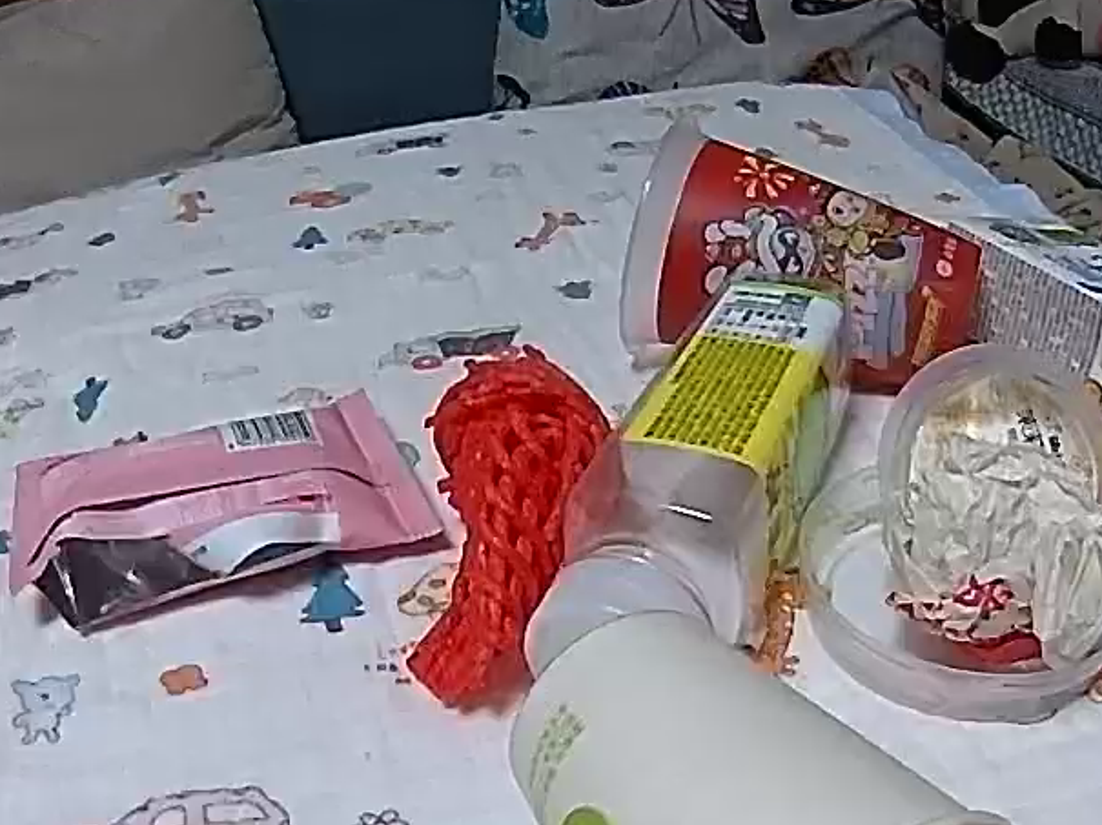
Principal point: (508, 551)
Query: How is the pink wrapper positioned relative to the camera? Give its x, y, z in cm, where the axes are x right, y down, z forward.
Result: (-8.2, -2.2, 31.6)
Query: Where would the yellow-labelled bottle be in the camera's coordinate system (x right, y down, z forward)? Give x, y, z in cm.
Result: (5.7, -4.1, 27.9)
